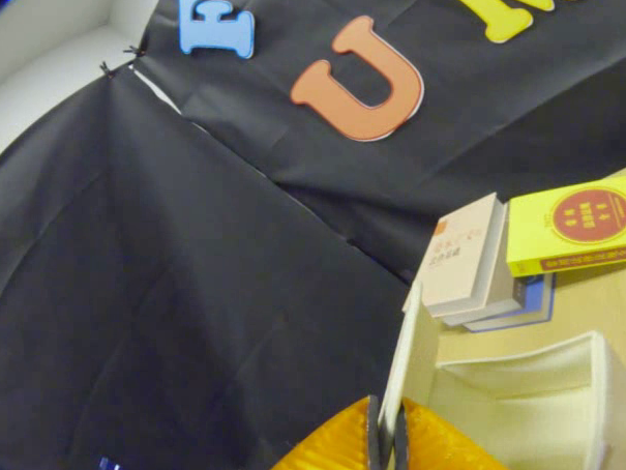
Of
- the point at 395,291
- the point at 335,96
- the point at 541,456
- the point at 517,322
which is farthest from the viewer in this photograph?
the point at 395,291

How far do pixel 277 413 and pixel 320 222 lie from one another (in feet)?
2.243

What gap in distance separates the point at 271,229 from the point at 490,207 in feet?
2.079

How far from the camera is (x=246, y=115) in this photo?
0.971 metres

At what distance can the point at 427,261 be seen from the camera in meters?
0.654

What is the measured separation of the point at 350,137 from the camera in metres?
0.874

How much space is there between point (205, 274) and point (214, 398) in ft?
1.235

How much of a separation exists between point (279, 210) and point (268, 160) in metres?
0.185

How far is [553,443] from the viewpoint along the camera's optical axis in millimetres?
229

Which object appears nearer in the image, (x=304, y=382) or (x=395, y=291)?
(x=304, y=382)

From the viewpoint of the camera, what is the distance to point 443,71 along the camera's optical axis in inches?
24.63

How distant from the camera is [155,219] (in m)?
0.882

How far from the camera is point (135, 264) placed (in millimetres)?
813

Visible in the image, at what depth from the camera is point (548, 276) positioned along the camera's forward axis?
17.56 inches

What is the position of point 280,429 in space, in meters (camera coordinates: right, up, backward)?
(-0.126, -0.598, -0.769)

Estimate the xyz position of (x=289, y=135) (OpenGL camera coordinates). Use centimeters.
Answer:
(-8.4, 33.9, -96.1)

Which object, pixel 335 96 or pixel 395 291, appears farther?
pixel 395 291

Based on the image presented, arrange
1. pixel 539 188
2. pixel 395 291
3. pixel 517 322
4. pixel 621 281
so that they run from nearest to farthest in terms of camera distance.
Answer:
pixel 621 281
pixel 517 322
pixel 539 188
pixel 395 291

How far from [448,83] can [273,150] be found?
56.5 centimetres

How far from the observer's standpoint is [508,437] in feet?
0.922

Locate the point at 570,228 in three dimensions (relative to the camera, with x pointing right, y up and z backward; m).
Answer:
(0.384, 0.018, -0.395)

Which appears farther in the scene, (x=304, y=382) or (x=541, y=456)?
(x=304, y=382)

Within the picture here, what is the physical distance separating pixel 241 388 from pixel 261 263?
40.5 centimetres
